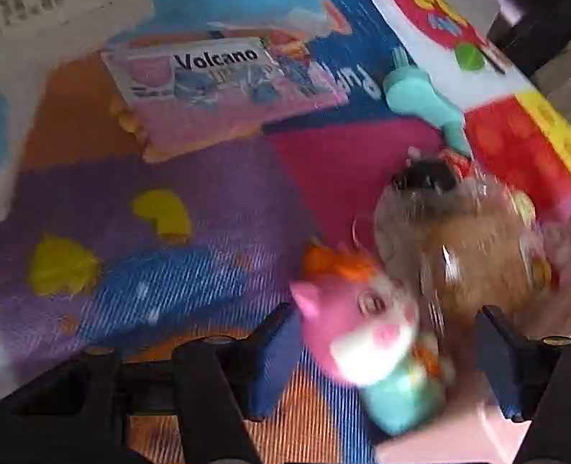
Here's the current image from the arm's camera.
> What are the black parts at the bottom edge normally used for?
Gripping objects
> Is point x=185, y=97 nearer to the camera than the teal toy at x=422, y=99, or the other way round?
point x=185, y=97
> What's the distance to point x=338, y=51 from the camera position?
12.5 inches
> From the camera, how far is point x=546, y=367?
3.5 inches
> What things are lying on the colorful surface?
Pink cat-faced toy, teal object, "Volcano" card, brown item in clear plastic
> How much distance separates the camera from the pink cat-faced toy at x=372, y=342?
6.5 inches
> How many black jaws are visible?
There are two black jaws.
